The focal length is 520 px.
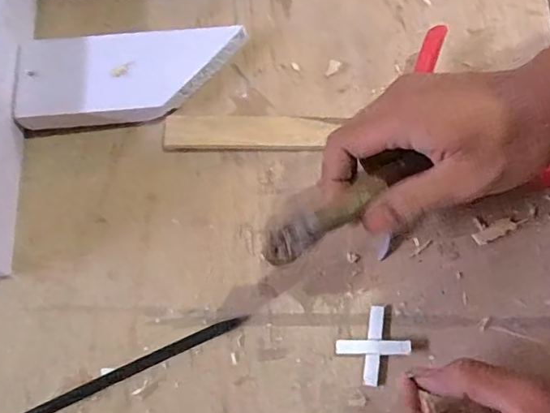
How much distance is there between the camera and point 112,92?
0.41 m

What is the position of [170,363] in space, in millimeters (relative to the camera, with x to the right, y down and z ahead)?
(-67, 102, 344)

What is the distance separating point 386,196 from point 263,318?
0.406ft

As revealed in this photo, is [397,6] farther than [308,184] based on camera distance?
Yes

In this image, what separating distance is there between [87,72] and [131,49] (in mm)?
38

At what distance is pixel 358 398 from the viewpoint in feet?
1.06

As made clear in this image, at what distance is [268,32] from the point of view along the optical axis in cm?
44.3

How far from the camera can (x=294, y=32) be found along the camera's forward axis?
442 millimetres

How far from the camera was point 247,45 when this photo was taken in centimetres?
43.8

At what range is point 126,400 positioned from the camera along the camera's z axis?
0.34 m

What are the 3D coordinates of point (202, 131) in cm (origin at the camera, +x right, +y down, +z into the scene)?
(-5.4, -5.6, 40.0)

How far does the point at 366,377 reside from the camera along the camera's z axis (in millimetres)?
327

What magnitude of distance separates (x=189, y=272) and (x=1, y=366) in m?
0.13

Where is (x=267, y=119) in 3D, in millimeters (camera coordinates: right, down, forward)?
(-5, -66, 401)

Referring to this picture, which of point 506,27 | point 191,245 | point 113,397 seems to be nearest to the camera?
point 113,397

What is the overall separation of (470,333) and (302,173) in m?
0.16

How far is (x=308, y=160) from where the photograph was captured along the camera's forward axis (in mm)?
394

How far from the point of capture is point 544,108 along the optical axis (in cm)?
26.4

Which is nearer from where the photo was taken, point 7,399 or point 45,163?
point 7,399

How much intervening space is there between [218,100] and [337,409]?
0.817 feet

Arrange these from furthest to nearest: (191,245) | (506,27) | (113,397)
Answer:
(506,27) → (191,245) → (113,397)

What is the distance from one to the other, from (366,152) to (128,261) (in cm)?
18.7

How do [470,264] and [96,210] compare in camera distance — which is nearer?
[470,264]
